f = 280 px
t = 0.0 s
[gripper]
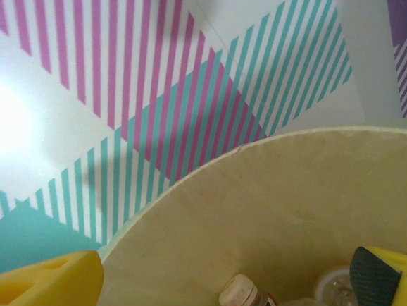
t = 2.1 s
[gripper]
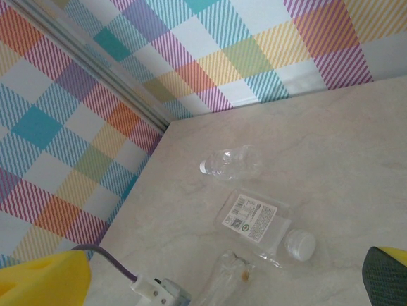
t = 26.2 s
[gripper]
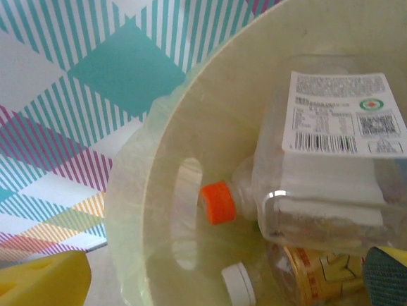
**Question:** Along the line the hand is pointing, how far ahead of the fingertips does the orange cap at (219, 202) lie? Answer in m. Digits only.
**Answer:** 0.096

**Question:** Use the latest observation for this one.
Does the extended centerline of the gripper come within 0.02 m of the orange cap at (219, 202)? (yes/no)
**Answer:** no

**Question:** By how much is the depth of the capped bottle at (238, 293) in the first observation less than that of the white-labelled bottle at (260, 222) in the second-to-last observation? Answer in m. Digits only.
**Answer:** 0.189

